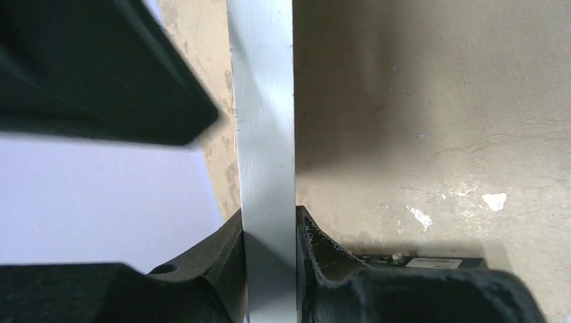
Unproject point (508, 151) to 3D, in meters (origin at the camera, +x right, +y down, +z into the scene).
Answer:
(0.178, -0.011, 0.233)

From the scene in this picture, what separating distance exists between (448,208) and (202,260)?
0.872 ft

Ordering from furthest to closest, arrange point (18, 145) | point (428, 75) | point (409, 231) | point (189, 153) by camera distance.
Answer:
point (189, 153) > point (18, 145) > point (409, 231) > point (428, 75)

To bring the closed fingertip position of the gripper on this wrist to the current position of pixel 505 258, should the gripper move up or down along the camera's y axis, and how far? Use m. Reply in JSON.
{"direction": "down", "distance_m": 0.058}

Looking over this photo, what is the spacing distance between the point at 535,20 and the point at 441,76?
7.0 centimetres

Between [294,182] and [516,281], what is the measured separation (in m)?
0.076

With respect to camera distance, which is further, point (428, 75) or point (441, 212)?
point (441, 212)

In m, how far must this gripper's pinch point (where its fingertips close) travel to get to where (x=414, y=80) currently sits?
0.204

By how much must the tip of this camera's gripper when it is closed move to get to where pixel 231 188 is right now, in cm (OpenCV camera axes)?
(-10.7, 2.3, 42.8)

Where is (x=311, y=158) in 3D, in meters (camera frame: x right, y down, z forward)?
(0.029, -0.008, 0.396)

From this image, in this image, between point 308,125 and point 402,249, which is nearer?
point 402,249

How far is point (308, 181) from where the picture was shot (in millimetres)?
410

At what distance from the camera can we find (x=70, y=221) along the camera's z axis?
1.642 feet

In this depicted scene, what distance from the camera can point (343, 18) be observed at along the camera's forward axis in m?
0.306

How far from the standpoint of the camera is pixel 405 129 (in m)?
0.292

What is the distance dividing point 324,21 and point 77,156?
49.2cm

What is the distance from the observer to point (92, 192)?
52.7 cm

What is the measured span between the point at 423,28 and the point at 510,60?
73 mm

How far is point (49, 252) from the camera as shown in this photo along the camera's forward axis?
0.476m

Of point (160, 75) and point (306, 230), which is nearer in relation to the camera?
point (160, 75)

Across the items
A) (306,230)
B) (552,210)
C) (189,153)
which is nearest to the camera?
(306,230)

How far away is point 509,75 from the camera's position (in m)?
0.221

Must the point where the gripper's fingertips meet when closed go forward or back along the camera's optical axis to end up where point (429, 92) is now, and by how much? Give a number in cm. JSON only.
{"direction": "forward", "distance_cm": 11.7}

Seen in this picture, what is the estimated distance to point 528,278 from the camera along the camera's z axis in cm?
24.3

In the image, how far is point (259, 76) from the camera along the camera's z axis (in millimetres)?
92

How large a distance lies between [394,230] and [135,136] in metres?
0.316

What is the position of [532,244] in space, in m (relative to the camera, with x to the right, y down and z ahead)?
(0.199, 0.066, 0.235)
